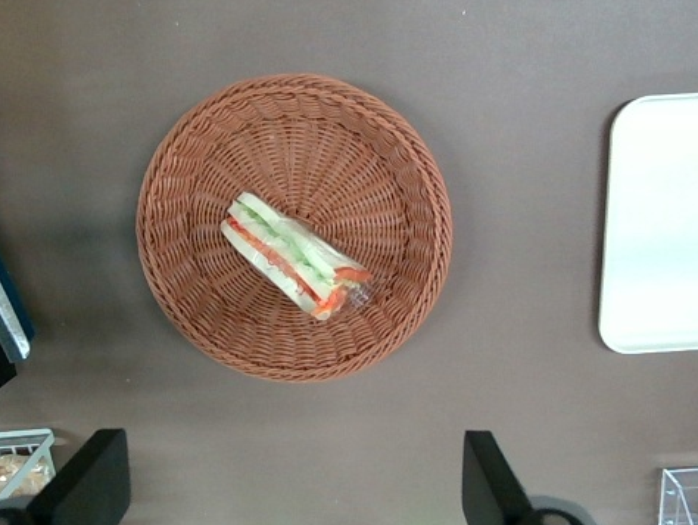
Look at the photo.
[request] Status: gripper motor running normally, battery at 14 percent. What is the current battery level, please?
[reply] 14 percent
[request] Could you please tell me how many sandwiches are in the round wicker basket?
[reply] There is one sandwich in the round wicker basket.
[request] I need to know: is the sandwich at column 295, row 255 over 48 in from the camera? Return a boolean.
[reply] False
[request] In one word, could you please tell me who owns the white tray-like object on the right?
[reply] Unknown
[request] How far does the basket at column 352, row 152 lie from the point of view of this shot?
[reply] 21.5 in
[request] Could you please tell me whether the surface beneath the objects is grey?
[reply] Yes, the surface is grey.
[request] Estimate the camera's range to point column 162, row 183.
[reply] 20.6 in
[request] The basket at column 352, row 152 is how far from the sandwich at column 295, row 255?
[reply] 4.9 in
